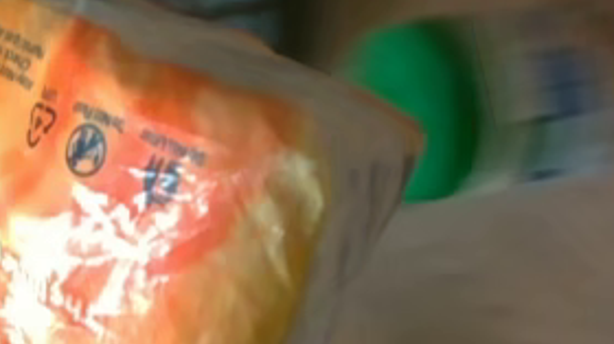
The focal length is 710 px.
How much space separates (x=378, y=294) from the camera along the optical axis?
1.480 ft

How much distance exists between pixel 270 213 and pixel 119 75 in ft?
0.07

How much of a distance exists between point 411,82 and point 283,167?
7.74 inches

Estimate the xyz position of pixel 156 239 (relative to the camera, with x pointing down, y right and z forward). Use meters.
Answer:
(0.006, -0.014, 0.064)

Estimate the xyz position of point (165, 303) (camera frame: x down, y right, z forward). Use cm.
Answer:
(1.2, -1.3, 6.3)

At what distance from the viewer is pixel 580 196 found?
0.955ft

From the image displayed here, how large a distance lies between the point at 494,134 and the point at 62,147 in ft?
0.67

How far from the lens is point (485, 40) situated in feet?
0.86

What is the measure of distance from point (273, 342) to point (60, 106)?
3.1cm

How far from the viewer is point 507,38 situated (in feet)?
0.88

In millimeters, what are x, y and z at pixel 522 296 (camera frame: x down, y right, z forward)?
(56, 93, 326)

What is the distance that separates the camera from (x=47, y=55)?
2.79 inches

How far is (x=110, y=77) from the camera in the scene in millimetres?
67

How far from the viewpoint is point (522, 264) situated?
1.065ft

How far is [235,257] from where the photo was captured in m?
0.06

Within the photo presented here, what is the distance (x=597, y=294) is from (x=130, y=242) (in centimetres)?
25.8

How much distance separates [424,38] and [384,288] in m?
0.22

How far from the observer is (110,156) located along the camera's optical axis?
66 millimetres
